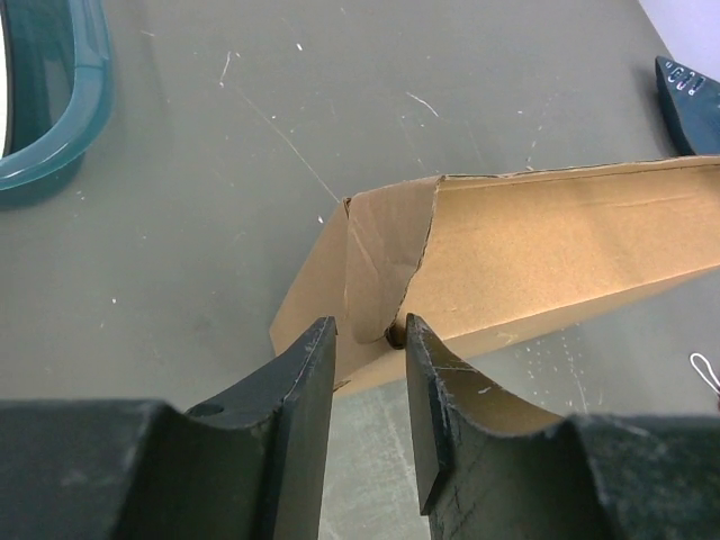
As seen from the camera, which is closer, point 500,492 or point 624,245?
point 500,492

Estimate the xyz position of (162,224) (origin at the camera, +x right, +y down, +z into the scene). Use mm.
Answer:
(-157, -36, 338)

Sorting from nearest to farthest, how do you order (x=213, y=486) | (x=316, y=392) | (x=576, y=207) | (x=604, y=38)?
1. (x=213, y=486)
2. (x=316, y=392)
3. (x=576, y=207)
4. (x=604, y=38)

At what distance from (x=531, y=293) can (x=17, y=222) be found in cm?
34.4

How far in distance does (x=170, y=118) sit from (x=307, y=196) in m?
0.132

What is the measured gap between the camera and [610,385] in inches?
16.22

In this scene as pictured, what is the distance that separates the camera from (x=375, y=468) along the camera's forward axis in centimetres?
32.7

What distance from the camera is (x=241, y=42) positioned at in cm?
41.4

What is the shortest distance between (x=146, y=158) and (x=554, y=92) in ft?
1.487

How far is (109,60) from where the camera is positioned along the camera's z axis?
0.951 feet

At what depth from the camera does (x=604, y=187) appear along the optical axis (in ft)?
0.726

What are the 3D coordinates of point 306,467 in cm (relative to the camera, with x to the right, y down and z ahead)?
(-1.1, 3.7, 8.3)

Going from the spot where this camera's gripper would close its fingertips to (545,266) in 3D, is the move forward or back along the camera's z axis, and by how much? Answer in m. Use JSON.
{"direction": "forward", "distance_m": 0.043}

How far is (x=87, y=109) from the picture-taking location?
0.869ft

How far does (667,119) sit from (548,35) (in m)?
0.189

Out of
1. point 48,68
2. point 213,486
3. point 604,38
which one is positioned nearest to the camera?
point 213,486

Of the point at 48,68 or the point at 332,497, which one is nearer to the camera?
the point at 332,497

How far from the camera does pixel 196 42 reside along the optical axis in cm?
39.9

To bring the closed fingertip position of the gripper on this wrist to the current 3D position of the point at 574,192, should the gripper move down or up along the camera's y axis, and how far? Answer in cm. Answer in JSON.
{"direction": "up", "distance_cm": 5.7}

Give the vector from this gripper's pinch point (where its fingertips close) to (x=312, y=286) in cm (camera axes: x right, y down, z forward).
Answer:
(-2.8, -1.1, 7.3)

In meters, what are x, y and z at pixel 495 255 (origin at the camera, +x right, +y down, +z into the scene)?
(0.055, -0.006, 0.185)

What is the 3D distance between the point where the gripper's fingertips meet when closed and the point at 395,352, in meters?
0.022

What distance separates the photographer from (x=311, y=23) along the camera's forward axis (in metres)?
0.447

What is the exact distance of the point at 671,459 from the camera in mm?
31

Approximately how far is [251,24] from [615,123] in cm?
44.0

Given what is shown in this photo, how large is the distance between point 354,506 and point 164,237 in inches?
9.65

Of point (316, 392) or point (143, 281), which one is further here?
point (143, 281)
